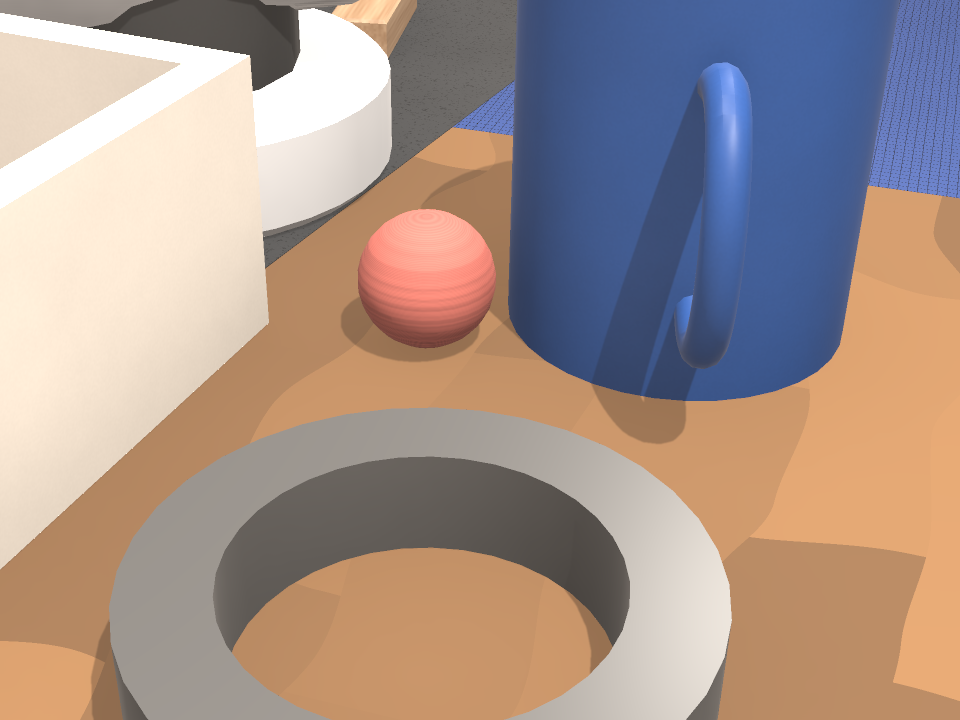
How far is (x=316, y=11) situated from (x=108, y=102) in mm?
159

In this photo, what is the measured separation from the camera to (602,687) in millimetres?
240

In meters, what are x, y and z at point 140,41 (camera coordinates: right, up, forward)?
(-0.084, 0.079, 0.355)

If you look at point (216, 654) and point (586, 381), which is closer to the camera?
point (216, 654)

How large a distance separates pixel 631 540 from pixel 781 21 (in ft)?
0.388

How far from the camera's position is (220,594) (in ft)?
0.880

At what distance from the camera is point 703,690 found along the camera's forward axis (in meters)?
0.240

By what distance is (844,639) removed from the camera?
11.27 inches

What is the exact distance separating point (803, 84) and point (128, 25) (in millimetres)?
199

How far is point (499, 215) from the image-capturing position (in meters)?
0.446

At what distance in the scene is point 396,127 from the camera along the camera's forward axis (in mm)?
504

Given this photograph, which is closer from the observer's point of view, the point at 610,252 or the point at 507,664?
the point at 507,664

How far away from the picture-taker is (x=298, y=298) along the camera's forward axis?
1.312ft

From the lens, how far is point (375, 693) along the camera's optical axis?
0.272 metres

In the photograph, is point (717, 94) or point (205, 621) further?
point (717, 94)

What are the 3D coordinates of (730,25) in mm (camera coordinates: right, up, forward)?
(54, 72, 308)

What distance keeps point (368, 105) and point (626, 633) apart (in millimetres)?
235

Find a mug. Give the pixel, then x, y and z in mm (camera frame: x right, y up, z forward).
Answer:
[645, 180], at (38, 41, 330)
